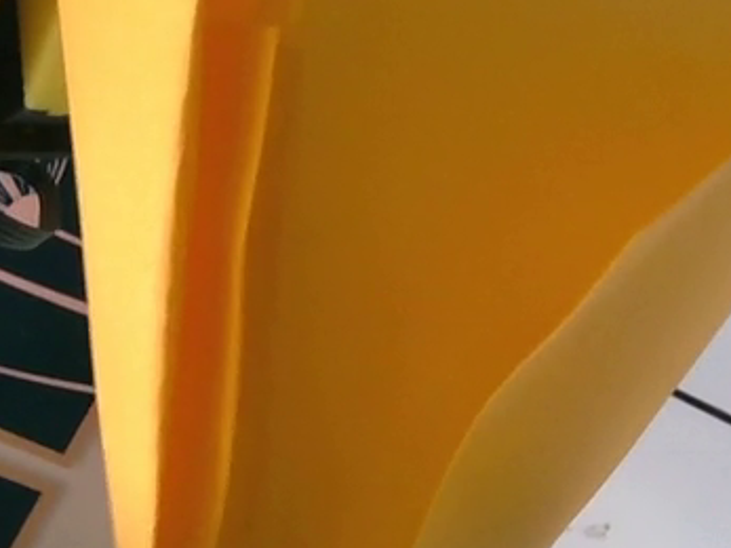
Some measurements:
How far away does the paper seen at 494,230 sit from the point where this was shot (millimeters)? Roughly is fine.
~67 millimetres

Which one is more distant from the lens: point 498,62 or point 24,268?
Point 24,268

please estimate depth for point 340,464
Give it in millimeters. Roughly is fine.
~67 millimetres

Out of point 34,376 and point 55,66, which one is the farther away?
Point 34,376

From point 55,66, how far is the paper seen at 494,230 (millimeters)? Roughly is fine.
~73 millimetres

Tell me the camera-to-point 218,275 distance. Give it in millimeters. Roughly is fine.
~62 millimetres

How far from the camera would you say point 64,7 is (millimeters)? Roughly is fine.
~78 millimetres

